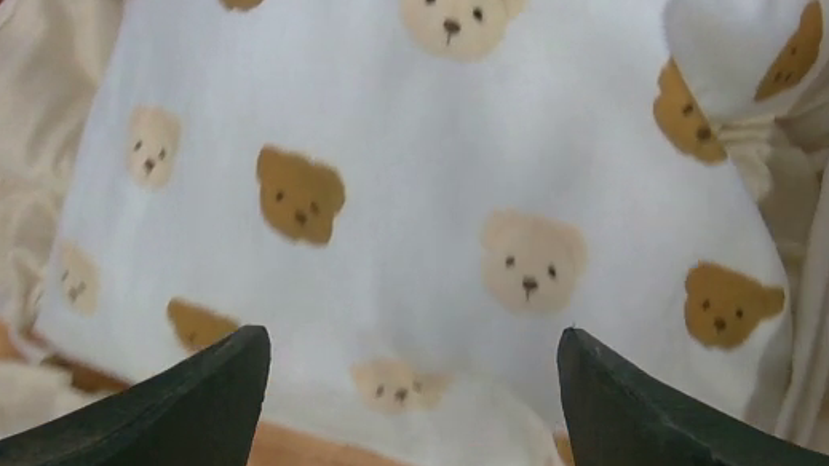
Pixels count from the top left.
the bear-print quilt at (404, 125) sideways correction (metres; count left as positive): +0.004
the bear-print quilt range from camera (metres): 0.193
